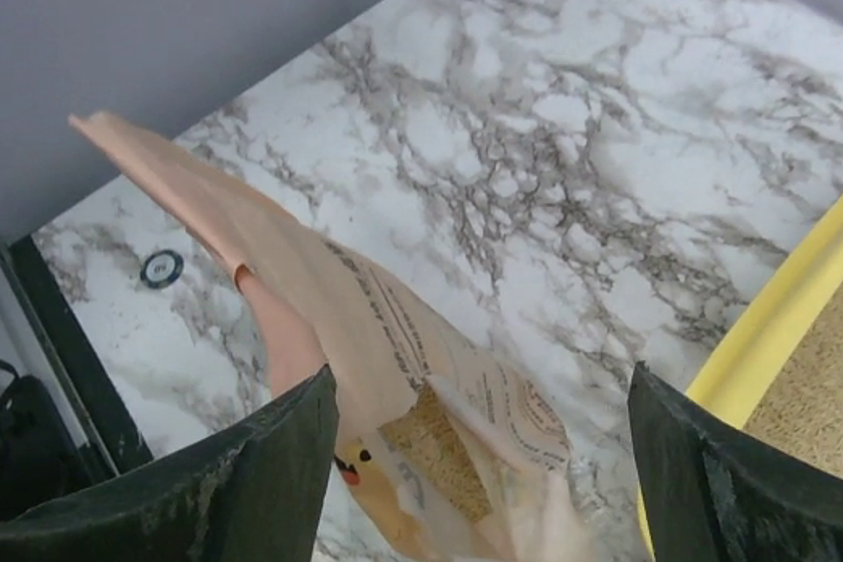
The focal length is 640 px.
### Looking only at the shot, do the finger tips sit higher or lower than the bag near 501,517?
higher

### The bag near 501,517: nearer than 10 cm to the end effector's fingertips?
no

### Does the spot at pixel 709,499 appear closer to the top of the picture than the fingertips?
no

